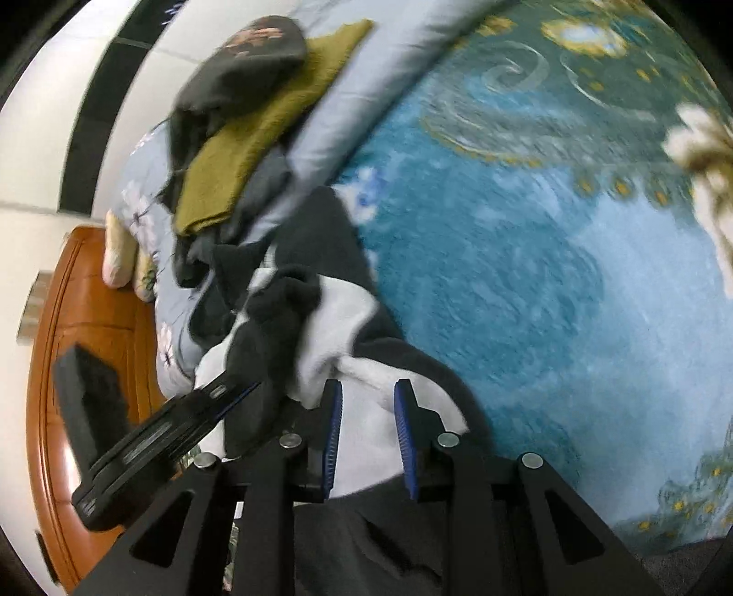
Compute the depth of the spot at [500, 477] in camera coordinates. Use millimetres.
65mm
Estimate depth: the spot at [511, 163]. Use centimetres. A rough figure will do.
15cm
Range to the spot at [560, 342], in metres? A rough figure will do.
0.13m
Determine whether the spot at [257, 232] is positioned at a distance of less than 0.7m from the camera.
yes
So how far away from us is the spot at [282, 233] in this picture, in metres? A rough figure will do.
0.26m
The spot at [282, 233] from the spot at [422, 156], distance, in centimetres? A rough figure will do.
15cm
